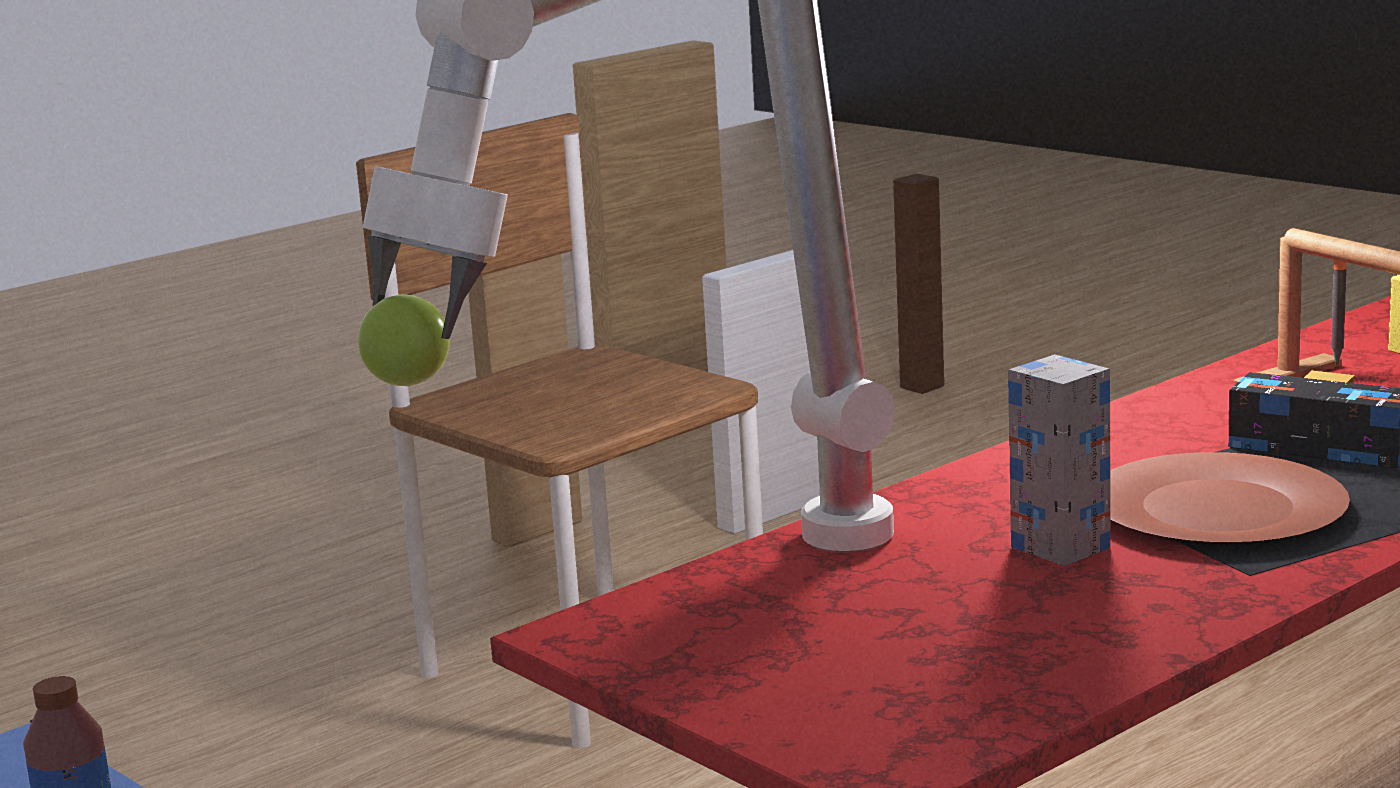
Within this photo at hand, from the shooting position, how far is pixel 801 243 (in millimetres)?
2190

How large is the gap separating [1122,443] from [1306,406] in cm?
21.6

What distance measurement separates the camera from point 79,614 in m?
3.868

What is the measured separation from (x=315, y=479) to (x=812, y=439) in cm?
106.3

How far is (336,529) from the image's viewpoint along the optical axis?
419.5 centimetres

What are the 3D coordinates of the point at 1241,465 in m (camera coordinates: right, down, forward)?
(0.600, 0.079, 2.421)

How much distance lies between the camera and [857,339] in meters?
2.235

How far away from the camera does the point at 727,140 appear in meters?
7.585

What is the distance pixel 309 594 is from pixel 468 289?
2.081 m

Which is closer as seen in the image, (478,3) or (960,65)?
(478,3)

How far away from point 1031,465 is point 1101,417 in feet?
0.279

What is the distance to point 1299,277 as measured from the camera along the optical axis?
2.693 meters

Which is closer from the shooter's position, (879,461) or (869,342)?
(879,461)

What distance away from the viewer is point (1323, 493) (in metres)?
2.323

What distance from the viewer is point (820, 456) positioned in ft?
7.489

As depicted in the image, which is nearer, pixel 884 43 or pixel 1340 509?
pixel 1340 509

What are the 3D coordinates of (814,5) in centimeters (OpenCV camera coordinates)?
(11.1, -37.5, 211.1)
